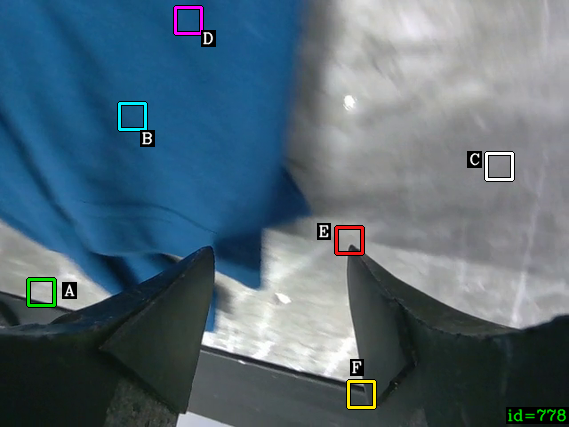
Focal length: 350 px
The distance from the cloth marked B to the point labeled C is 6 in.
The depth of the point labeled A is 13 in.
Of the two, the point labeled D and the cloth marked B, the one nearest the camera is the point labeled D.
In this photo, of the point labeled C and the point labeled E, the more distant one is the point labeled E.
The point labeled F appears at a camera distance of 9 in.
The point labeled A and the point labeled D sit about 13 in from each other.
